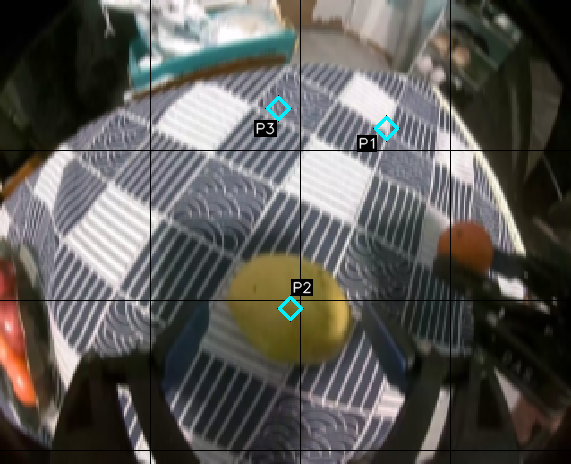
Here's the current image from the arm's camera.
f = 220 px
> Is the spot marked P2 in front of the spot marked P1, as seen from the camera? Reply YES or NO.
YES
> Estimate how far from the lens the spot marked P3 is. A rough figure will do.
8 inches
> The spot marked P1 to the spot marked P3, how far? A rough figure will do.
5 inches
